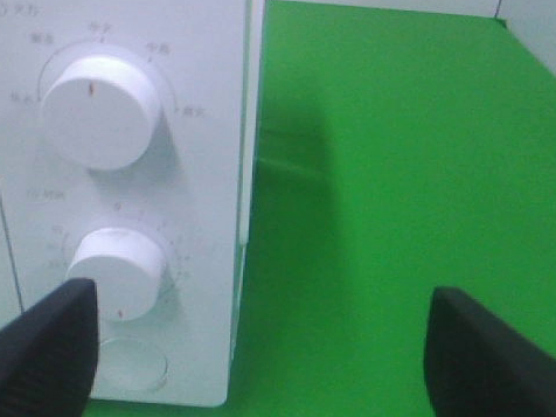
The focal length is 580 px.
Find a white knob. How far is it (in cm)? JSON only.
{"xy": [101, 110], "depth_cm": 19.5}
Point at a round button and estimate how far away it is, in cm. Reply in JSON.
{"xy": [132, 365], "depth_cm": 27.6}
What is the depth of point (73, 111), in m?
0.195
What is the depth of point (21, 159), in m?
0.218
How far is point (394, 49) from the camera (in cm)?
76.4
